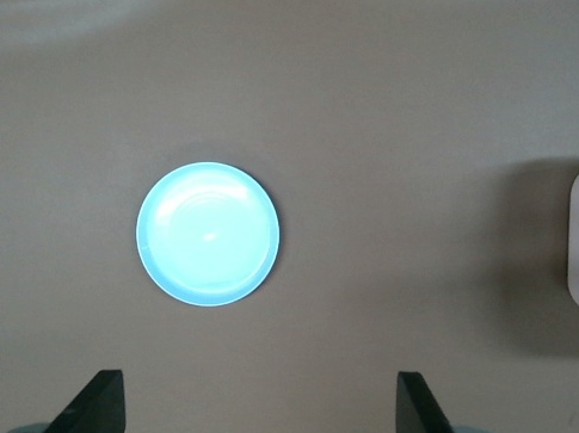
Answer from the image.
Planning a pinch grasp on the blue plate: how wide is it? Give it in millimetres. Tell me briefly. The real-world width of the blue plate is close to 187 mm.
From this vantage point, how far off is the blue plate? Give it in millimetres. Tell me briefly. Looking through the camera, the blue plate is about 605 mm away.
